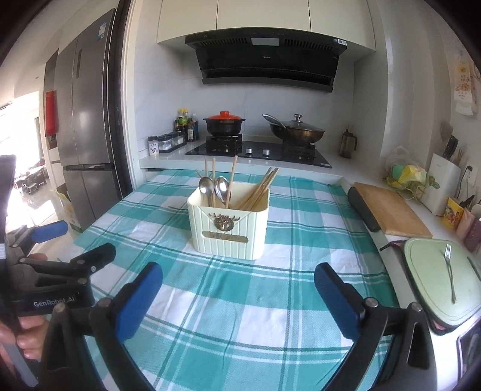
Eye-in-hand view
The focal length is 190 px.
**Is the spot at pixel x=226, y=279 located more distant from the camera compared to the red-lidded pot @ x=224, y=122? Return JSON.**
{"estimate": false}

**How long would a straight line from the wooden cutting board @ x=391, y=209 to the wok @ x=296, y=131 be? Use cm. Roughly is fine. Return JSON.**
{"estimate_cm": 58}

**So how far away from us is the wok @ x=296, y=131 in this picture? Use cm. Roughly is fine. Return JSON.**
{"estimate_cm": 82}

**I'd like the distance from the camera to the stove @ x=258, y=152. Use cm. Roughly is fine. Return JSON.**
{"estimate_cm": 95}

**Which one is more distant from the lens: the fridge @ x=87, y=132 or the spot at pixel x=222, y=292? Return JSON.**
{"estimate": "fridge @ x=87, y=132"}

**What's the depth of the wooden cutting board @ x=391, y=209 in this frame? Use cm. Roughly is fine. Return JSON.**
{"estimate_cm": 43}

